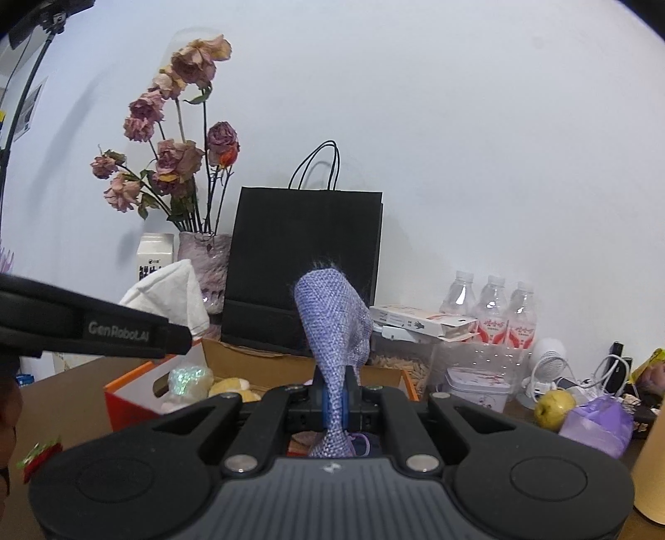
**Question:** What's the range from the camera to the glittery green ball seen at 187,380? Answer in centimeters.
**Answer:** roughly 33.4 cm

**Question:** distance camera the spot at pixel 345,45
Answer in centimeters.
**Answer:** roughly 52.2 cm

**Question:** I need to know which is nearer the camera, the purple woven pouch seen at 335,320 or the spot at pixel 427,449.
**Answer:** the spot at pixel 427,449

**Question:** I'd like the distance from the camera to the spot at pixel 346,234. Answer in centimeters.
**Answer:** roughly 46.3 cm

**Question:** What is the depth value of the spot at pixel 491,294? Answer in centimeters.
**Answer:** roughly 51.6 cm

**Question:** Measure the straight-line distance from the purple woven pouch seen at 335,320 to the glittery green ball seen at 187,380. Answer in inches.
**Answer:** roughly 11.2 in

